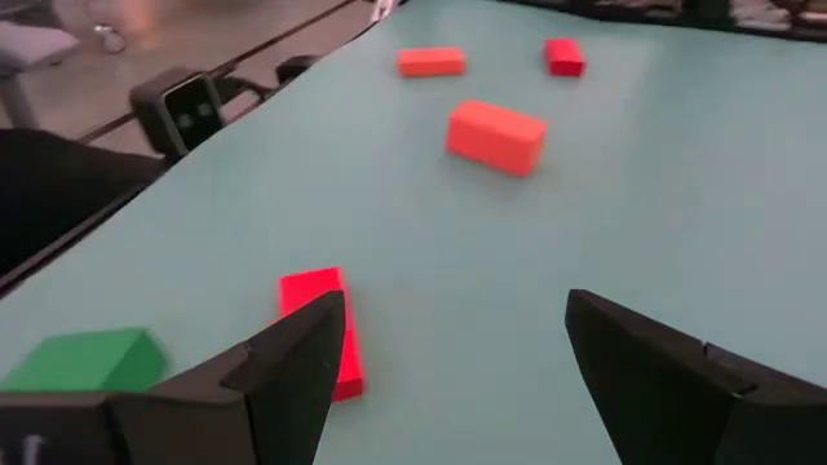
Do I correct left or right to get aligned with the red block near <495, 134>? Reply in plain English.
With respect to the fingers, the red block near <495, 134> is located on the right.
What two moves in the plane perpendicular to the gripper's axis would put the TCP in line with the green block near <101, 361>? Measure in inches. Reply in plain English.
The in-plane displacement from the gripper axis to the green block near <101, 361> amounts to 5.1 inches to the left and 1.7 inches down.
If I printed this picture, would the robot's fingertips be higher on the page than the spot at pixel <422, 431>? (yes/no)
Yes.
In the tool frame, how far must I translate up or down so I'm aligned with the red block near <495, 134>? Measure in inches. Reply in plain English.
For the arm to point straight at the red block near <495, 134>, its up/down shift in the gripper's frame is 0.9 inches up.
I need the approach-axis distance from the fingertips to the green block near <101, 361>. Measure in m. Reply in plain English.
Projected onto the approach axis, the distance from the fingertips to the green block near <101, 361> comes to 0.035 metres.
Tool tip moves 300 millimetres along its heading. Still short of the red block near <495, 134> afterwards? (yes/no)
No
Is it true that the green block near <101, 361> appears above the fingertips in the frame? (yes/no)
No.
